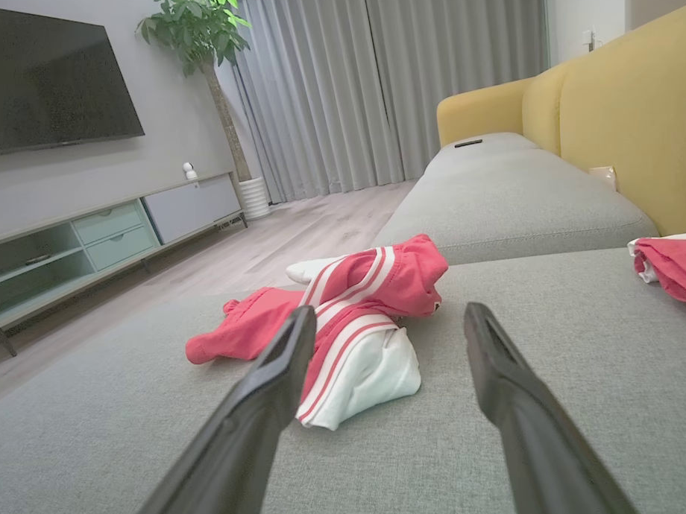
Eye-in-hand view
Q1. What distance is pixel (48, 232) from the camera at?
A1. 2061 mm

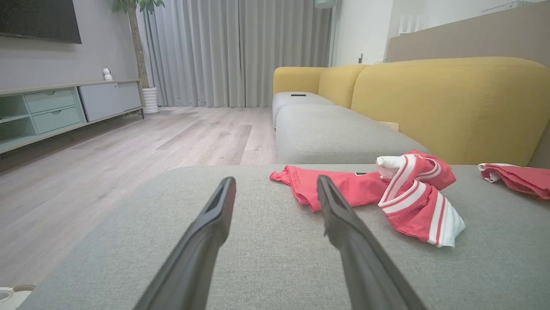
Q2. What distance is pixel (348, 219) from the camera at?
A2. 75 mm

